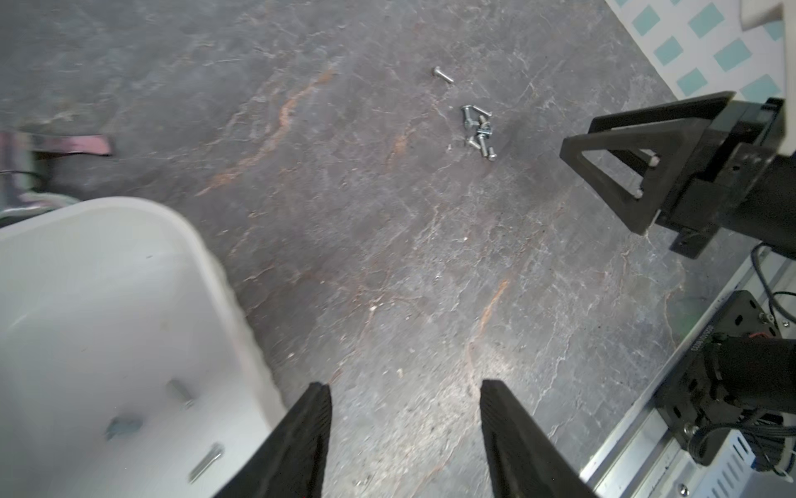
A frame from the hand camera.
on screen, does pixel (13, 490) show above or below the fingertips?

below

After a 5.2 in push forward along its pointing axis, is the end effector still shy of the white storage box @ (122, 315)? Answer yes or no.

no

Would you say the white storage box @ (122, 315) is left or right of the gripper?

left

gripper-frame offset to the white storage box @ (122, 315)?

left by 7.8 in, then down by 1.7 in, then forward by 3.6 in

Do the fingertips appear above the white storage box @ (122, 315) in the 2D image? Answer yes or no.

no

